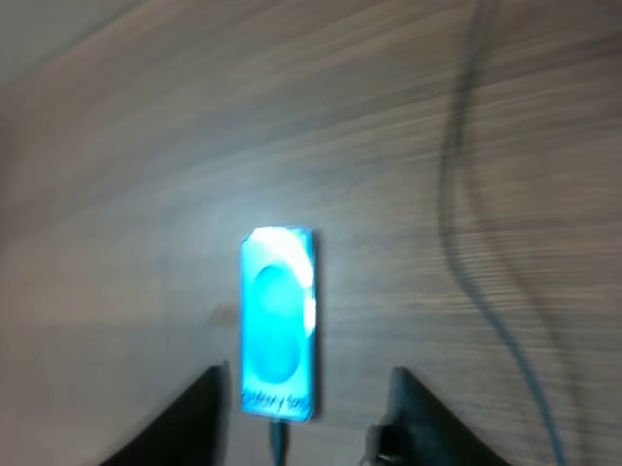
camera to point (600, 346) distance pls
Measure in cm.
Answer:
23.3 cm, roughly.
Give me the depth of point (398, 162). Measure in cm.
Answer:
Somewhere near 31.1 cm.
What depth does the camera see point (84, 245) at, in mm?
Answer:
Depth: 503 mm.
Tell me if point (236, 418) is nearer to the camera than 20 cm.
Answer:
No.
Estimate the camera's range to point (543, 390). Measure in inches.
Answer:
9.6 in or so.
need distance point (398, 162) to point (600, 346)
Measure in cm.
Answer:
The distance is about 17.0 cm.
